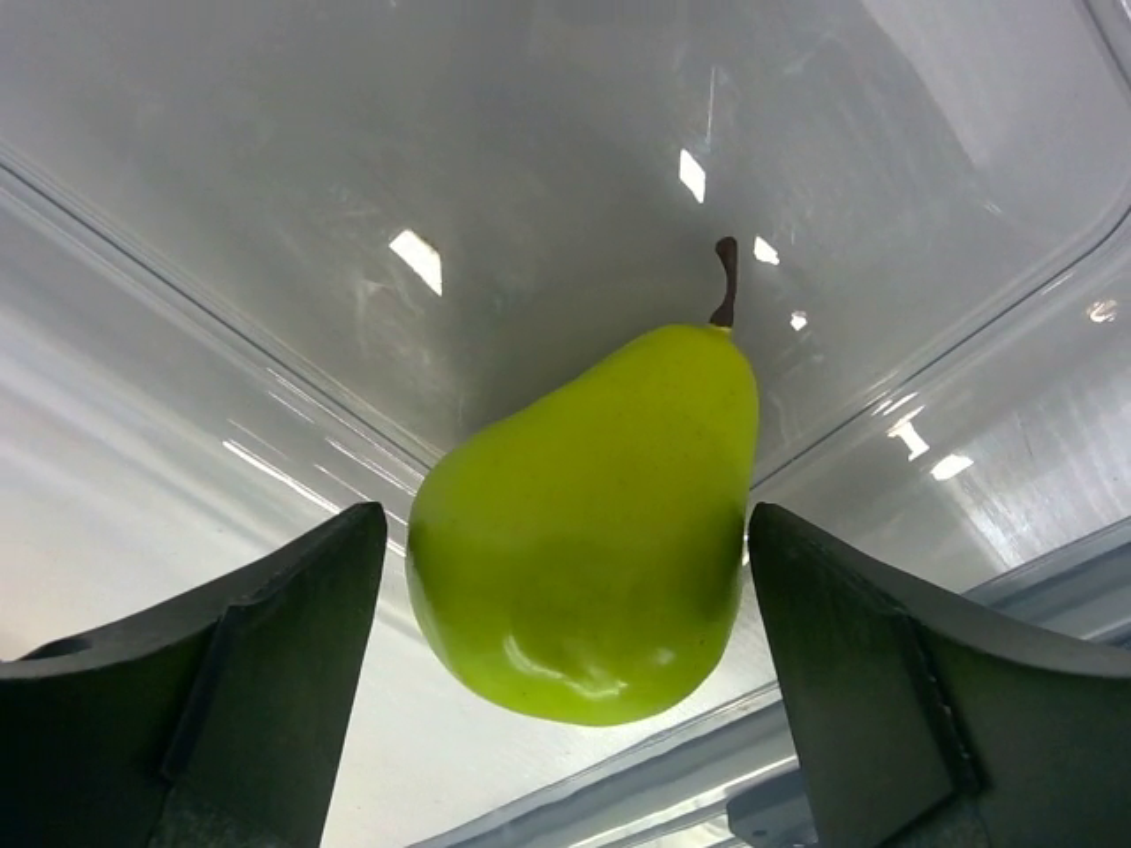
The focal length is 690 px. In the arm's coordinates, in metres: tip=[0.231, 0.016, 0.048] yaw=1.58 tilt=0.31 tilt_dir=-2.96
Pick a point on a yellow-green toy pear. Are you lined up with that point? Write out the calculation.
Yellow-green toy pear: pixel (575, 534)
Spot straight below the gripper: (564, 521)
Error right in the image ≈ 0.003 m
Error up in the image ≈ 0.011 m
Image right, in the arm's axes = (cos(yaw), sin(yaw)) = (cos(1.58), sin(1.58)) = (-0.009, 1.000)
Image up, in the arm's axes = (-sin(yaw), cos(yaw)) = (-1.000, -0.009)
Move = error right × image right + error up × image up = 0.003 × (-0.009, 1.000) + 0.011 × (-1.000, -0.009) = (-0.011, 0.003) m
New position = tip + move = (0.231, 0.016) + (-0.011, 0.003) = (0.220, 0.019) m
Length of the move = √((-0.011)² + 0.003²) = 0.011 m
Lined up (within 0.02 m)? 0.011 < 0.02, so yes
